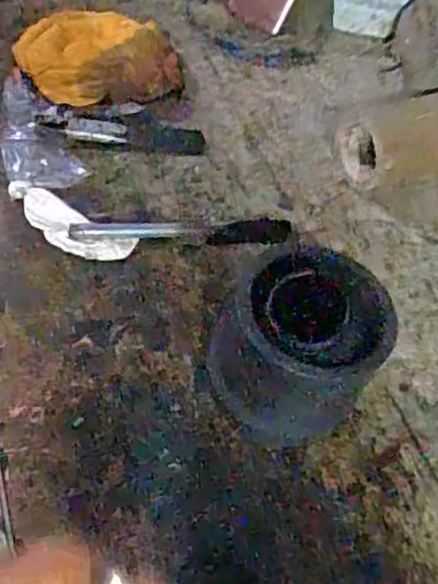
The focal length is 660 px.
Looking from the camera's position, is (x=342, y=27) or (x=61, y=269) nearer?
(x=61, y=269)

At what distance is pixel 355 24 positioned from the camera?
757 mm

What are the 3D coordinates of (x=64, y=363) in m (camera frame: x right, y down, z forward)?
(-0.113, 0.052, 0.472)

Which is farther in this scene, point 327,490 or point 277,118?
point 277,118

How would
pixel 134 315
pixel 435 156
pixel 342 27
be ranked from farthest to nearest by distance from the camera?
pixel 342 27, pixel 435 156, pixel 134 315

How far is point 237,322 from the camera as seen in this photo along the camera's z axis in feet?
1.667

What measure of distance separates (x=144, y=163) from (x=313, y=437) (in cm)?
28.3

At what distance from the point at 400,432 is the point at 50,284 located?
28.3cm

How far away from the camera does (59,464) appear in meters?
0.430

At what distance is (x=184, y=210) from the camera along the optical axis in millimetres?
573

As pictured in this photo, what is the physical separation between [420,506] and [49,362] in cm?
27.5

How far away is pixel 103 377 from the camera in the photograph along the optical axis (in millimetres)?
472

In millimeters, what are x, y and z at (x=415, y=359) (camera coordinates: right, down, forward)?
(152, 53, 531)

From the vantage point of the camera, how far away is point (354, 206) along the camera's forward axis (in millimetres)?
612

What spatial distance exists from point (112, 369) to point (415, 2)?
1.692 feet

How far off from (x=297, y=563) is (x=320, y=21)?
58.0 cm

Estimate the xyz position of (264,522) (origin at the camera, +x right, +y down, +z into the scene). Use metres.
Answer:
(0.029, 0.150, 0.432)

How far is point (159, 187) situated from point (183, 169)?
0.107ft

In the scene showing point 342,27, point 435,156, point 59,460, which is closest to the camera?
point 59,460

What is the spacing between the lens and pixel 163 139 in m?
0.614

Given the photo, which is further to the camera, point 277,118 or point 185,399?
point 277,118

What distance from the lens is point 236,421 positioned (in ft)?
1.528

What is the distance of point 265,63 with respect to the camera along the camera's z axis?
71.7 cm
